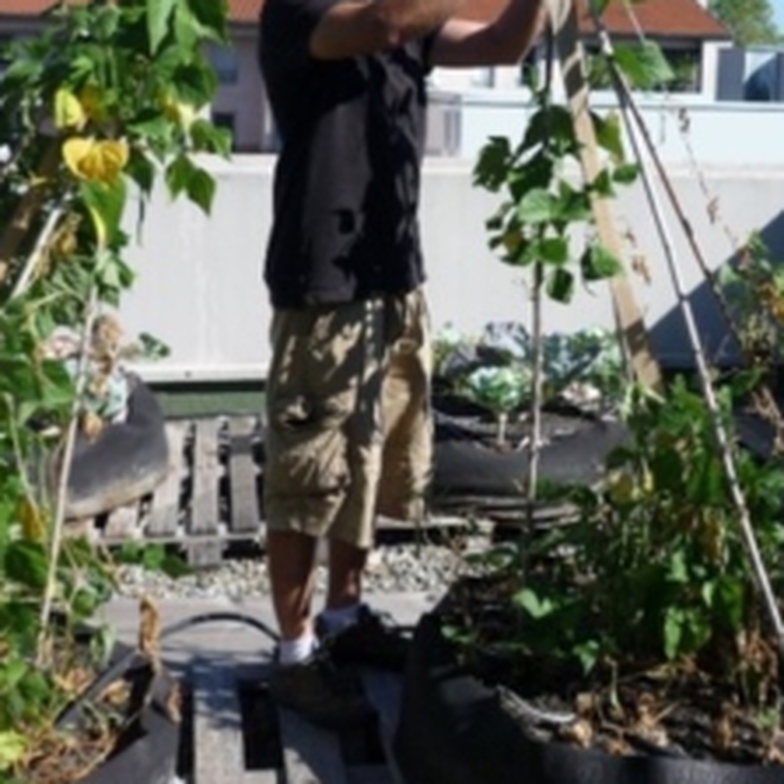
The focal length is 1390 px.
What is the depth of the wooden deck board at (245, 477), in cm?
435.2
